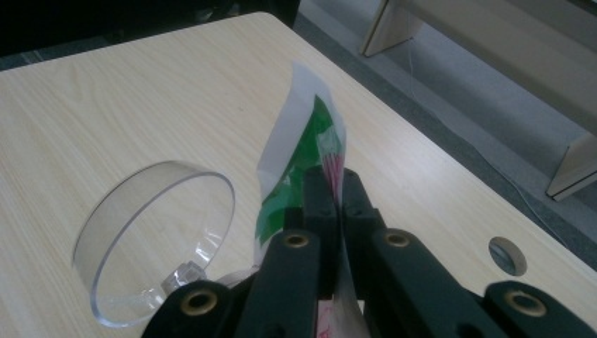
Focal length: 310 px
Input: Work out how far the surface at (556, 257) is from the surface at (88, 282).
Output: ~19.5 in.
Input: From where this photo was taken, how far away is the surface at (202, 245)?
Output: ~6.9 in.
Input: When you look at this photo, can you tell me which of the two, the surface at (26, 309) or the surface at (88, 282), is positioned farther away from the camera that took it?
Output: The surface at (26, 309).
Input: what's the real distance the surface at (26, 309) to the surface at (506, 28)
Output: ~65.2 in.
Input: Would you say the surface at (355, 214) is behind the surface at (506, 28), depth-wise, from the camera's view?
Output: No.
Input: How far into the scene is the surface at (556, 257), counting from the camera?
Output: ~15.2 in.
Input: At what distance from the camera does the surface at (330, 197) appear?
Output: ~3.5 in.
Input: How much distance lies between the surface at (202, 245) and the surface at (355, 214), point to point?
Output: ~4.7 in.
